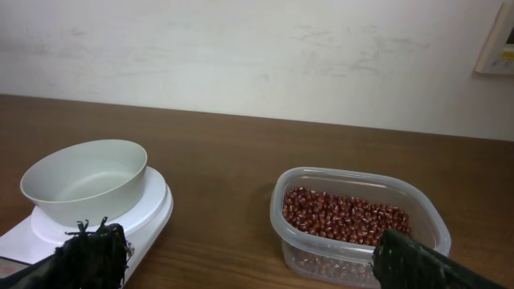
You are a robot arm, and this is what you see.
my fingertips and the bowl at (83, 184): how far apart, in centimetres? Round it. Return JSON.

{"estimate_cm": 32}

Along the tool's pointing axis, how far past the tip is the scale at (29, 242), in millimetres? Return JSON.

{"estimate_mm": 129}

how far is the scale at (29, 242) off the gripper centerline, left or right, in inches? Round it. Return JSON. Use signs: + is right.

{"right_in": -9}

